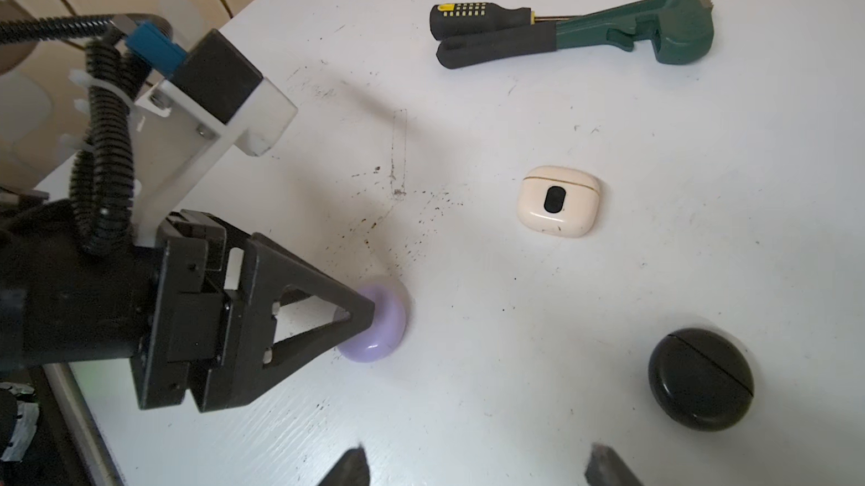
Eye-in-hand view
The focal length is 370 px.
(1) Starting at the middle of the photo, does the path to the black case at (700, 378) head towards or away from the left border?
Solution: away from
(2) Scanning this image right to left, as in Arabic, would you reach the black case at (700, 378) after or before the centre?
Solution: before
